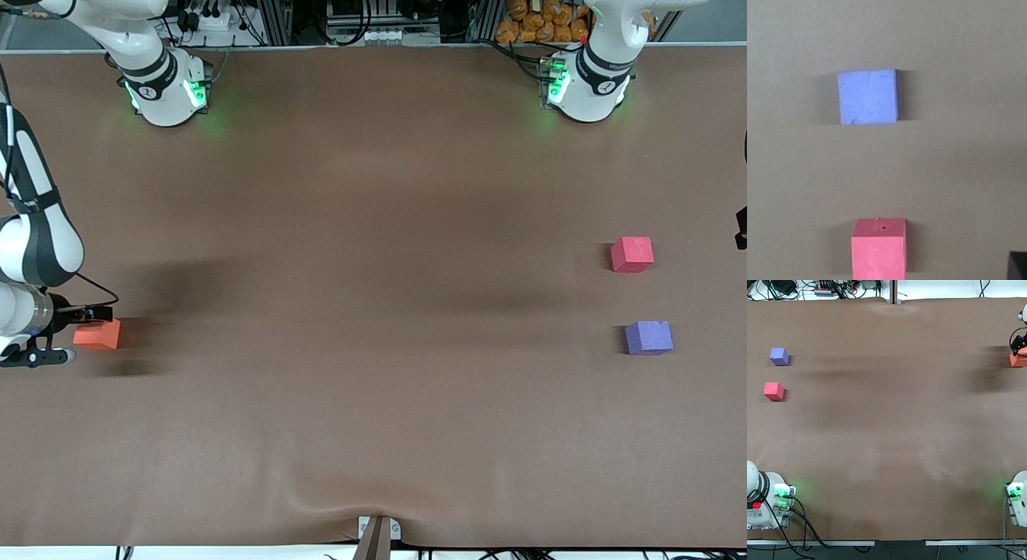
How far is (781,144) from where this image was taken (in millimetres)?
608

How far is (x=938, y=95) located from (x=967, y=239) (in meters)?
0.183

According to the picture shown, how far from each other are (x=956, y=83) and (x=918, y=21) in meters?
0.086

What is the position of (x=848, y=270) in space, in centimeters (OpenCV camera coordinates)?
(-4.8, 16.4, 63.2)

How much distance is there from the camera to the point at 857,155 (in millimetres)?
604

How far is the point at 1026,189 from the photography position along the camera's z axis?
23.58 inches

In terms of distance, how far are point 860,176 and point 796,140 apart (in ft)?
0.298

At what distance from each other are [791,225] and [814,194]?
5.0 centimetres

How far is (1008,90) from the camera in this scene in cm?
57.9

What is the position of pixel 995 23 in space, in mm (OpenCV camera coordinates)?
(129, -140, 566)

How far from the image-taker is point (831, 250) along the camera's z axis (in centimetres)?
62.8

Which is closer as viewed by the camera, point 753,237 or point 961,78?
point 961,78

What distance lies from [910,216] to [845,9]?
267mm

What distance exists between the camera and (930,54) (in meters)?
0.577

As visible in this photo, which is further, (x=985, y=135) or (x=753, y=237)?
(x=753, y=237)

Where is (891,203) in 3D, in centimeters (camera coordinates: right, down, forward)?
(0.6, 7.7, 61.3)

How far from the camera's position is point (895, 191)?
0.610 metres

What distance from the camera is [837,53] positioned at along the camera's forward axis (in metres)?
0.583

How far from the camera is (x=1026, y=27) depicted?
0.564 m

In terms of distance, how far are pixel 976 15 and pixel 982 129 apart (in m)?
0.137
